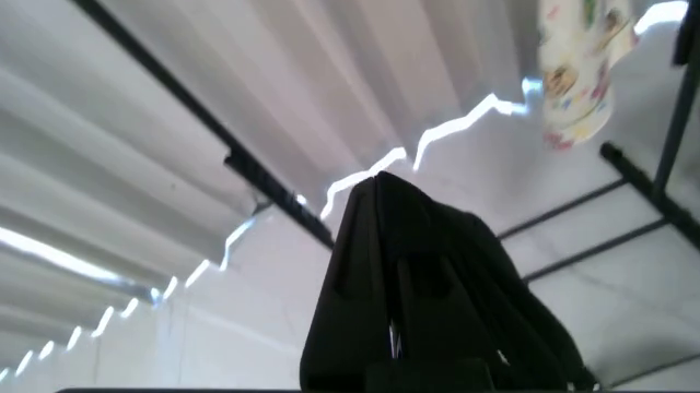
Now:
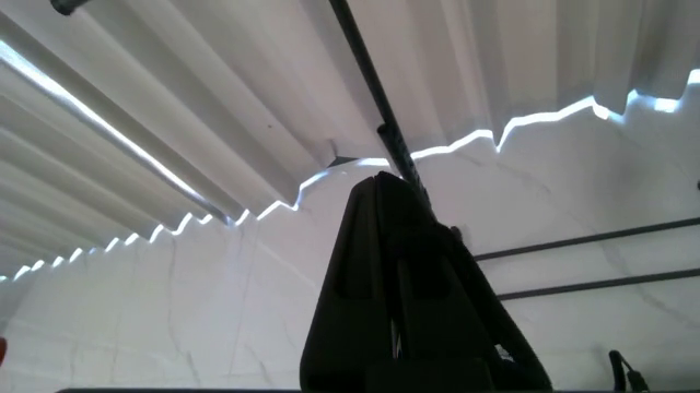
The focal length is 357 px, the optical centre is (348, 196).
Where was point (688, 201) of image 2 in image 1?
[594, 172]
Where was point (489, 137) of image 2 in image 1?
[404, 154]
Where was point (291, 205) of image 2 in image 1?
[218, 265]
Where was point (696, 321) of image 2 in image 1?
[632, 291]
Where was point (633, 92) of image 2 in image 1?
[525, 80]
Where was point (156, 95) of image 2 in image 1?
[28, 178]
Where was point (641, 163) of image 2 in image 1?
[546, 144]
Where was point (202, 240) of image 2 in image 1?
[129, 326]
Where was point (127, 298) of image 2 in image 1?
out of view
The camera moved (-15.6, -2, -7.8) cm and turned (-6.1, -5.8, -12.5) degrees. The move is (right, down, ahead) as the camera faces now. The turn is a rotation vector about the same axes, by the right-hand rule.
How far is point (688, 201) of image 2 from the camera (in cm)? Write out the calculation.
Match in image 1: (594, 172)
Lens distortion: small
Corrected for the turn = (594, 172) rotated by (6.1, 5.8, 12.5) degrees = (656, 193)
Disparity in x = 656 - 688 = -32 px
Pixels from centre = 656 - 348 = 308 px
Depth = (focal length * move right - pixels from centre * move ahead) / disparity = (357 * (-15.6) - 308 * (-7.8)) / (-32) = (-5569.2 - (-2402.4)) / (-32) = -3166.8 / (-32) = 99.0 cm
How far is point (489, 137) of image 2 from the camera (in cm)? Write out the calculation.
Match in image 1: (404, 154)
Lens distortion: small
Corrected for the turn = (404, 154) rotated by (6.1, 5.8, 12.5) degrees = (455, 131)
Disparity in x = 455 - 489 = -34 px
Pixels from centre = 455 - 348 = 107 px
Depth = (focal length * move right - pixels from centre * move ahead) / disparity = (357 * (-15.6) - 107 * (-7.8)) / (-34) = (-5569.2 - (-834.6)) / (-34) = -4734.6 / (-34) = 139.3 cm
